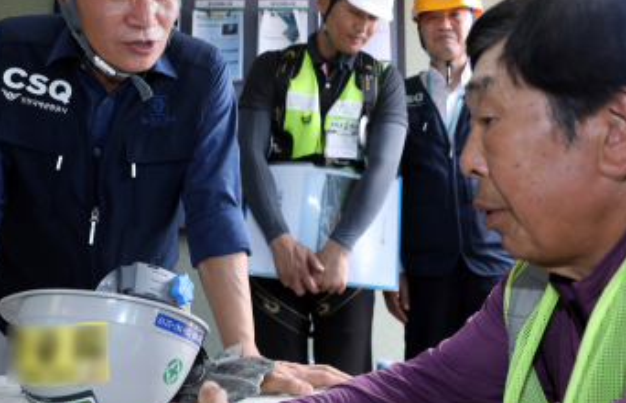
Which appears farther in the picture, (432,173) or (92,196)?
(432,173)

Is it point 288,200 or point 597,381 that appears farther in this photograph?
point 288,200

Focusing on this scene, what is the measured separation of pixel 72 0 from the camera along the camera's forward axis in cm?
112

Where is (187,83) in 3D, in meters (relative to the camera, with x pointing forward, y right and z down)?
(1.20, -0.25, -0.23)

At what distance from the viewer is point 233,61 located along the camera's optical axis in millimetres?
3232

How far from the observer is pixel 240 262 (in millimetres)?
1119

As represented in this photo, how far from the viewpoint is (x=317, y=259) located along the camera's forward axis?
1829 millimetres

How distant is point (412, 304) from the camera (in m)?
2.10

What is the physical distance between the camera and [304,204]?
1892mm

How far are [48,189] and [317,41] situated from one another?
1130 millimetres

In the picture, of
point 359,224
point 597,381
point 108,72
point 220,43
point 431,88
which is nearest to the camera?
point 597,381

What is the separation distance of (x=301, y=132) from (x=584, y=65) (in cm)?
140

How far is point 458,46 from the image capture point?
2238 millimetres

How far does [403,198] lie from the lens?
83.5 inches

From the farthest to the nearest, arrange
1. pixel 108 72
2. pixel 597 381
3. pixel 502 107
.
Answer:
1. pixel 108 72
2. pixel 502 107
3. pixel 597 381

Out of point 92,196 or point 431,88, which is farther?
point 431,88

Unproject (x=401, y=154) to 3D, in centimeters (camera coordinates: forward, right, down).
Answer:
(210, 29, -16)

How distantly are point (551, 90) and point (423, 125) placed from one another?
5.15ft

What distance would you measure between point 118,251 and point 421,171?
121cm

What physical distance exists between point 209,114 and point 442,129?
113 cm

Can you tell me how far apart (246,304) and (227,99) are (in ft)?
1.35

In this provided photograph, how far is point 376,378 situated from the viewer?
81 centimetres

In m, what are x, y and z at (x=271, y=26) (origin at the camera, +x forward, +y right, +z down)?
(3.25, -0.22, -0.93)
